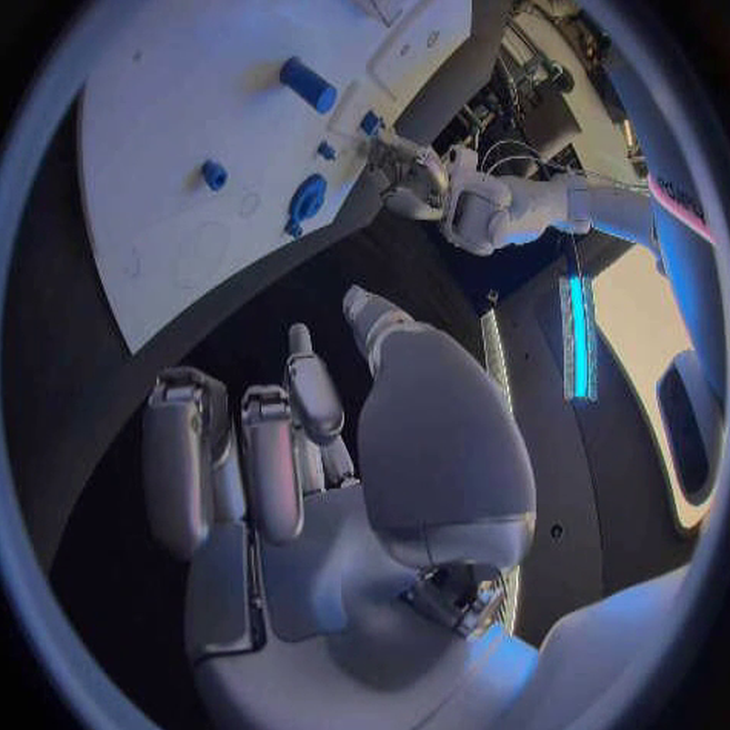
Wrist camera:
Q: Tell me how far into the scene the spot at (194, 298) sits, measured from the camera. Report lengths in cm. Round it.
A: 17
Q: Tell me how far into the scene the spot at (540, 332) sits, measured from the camera. Report lengths in cm. Round it.
A: 161
Q: Tell me how far into the scene the spot at (498, 306) sits, measured from the camera. Report lengths in cm. Round it.
A: 225
